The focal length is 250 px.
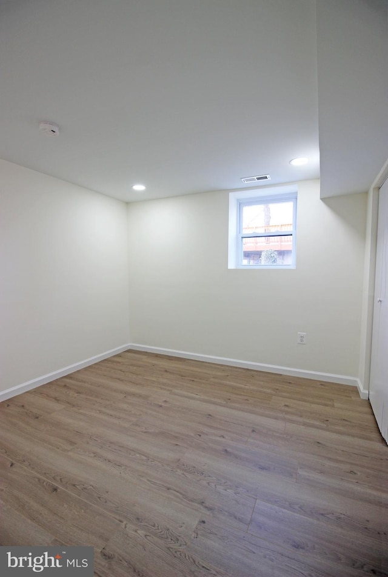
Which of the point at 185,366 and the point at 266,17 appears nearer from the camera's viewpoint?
the point at 266,17

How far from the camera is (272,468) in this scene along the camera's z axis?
5.65 ft

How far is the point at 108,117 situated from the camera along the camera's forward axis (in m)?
1.83

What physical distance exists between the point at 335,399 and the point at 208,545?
6.59 feet

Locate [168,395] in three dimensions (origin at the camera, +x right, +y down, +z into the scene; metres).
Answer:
(-0.28, 1.17, 2.76)

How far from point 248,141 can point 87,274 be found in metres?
2.64

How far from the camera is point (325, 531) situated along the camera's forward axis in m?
1.30

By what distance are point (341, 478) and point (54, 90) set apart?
3038 millimetres

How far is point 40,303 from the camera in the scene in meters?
2.97

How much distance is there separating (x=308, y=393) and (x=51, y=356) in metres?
3.04

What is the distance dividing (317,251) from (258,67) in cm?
218

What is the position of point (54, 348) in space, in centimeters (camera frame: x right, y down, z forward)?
(-173, 74, 315)

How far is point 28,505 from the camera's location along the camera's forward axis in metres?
1.44

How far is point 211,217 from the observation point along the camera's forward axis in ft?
11.8

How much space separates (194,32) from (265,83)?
20.7 inches

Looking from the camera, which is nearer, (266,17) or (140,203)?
(266,17)

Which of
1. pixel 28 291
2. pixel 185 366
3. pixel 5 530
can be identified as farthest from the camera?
pixel 185 366

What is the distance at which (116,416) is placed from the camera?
2.35 meters

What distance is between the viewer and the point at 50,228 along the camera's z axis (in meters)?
3.04

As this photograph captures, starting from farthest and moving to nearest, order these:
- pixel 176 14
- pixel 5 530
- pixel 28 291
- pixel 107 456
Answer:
pixel 28 291 > pixel 107 456 > pixel 5 530 > pixel 176 14

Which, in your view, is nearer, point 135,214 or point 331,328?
point 331,328

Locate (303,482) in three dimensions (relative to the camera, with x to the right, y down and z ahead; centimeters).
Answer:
(70, 123, 161)

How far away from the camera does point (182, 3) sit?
3.39 feet
